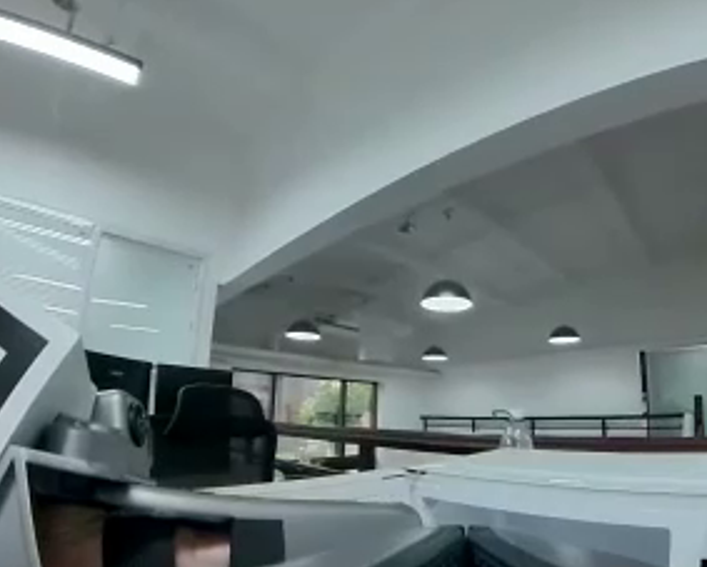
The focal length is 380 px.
> Camera distance of the spot at pixel (216, 148)? Use meters.
3.8
> Say the depth of the spot at pixel (278, 153). Use meters.
3.3
> I'd like the distance from the camera to the spot at pixel (593, 53). Use meters.
1.2
> Is the spot at pixel (575, 98) or is the spot at pixel (498, 33) the farther one from the camera?
spot at pixel (498, 33)
> What is the direct line distance between the spot at pixel (575, 98) and the spot at pixel (498, 33)? Use meters.
0.7
> How far away does the spot at pixel (488, 368) sit from the point where this was shot? Use meters.
6.0
> What is the depth value of the spot at pixel (503, 108)? Use meters.
1.4
